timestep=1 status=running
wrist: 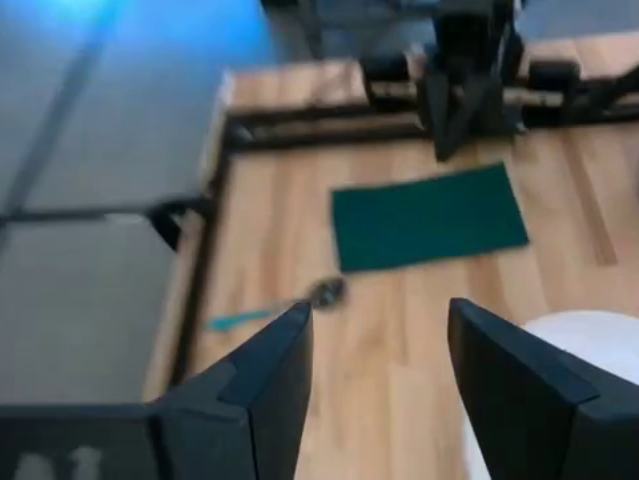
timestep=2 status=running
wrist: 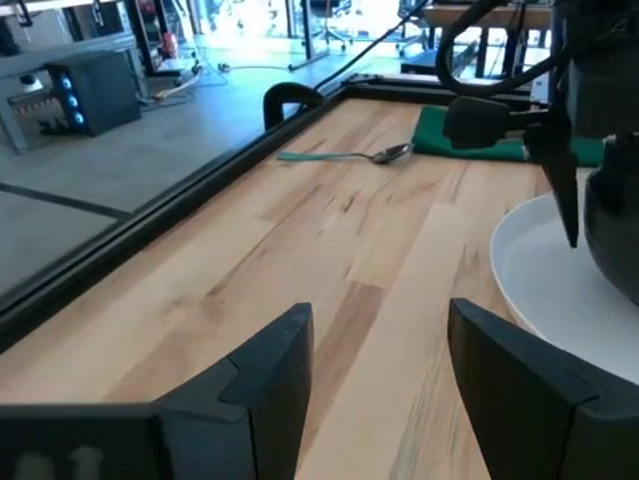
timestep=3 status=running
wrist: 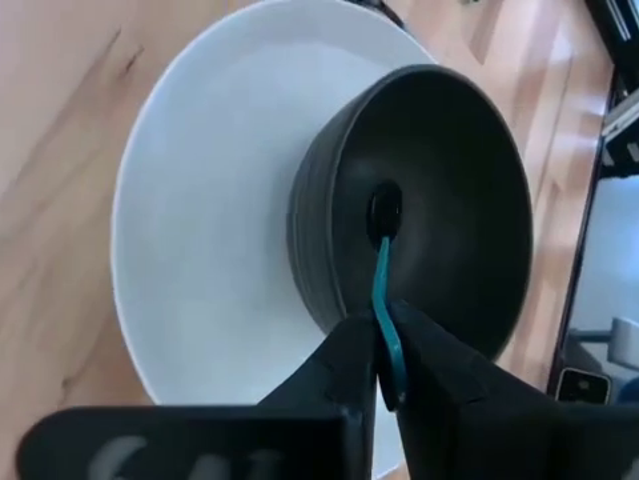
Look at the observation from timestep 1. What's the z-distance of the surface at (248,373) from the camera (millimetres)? 68 millimeters
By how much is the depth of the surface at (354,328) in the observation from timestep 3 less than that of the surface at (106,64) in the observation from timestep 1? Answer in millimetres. 2400 millimeters
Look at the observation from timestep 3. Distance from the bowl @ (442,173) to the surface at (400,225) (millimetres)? 39 millimeters
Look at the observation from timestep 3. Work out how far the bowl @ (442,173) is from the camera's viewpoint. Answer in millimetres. 252 millimeters
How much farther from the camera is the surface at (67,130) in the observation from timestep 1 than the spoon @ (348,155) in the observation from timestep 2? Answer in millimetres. 1680 millimeters
